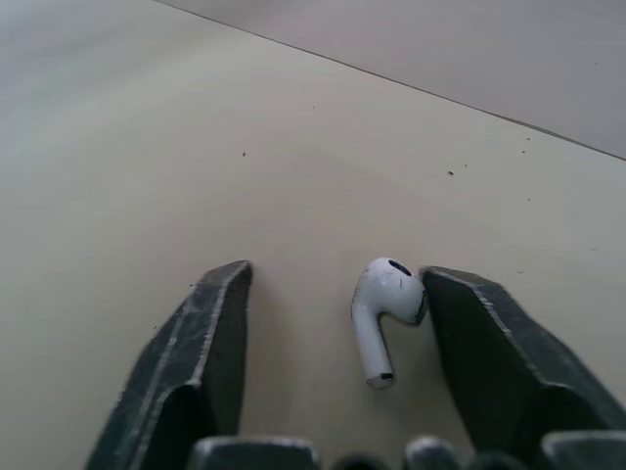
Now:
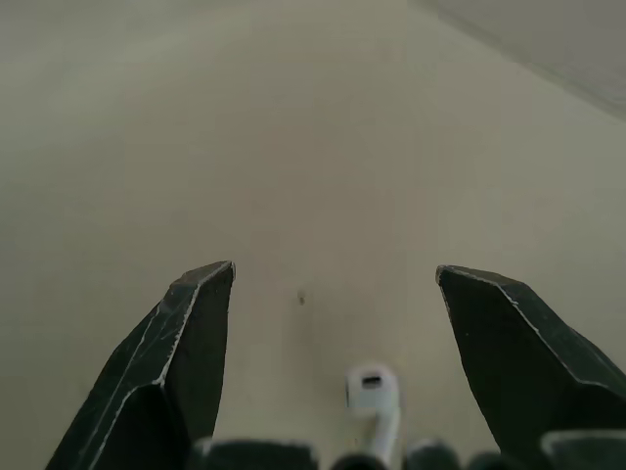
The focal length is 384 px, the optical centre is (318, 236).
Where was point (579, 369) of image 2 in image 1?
on the gripper
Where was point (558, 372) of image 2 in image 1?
on the gripper
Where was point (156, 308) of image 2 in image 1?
on the gripper
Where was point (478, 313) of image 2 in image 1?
on the gripper
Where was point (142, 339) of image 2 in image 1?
on the gripper
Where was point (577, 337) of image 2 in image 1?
on the gripper
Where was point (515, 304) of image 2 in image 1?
on the gripper
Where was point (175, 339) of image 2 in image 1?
on the gripper
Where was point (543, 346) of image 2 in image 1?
on the gripper
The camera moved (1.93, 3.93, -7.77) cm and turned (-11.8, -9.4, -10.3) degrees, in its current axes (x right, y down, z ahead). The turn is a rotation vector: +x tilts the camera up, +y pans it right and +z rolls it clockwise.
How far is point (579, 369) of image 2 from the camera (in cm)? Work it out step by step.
In image 1: it moves with the camera, so can't triangulate
Depth ≈ 5.9 cm
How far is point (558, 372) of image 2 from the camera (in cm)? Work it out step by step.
In image 1: it moves with the camera, so can't triangulate
Depth ≈ 6.0 cm
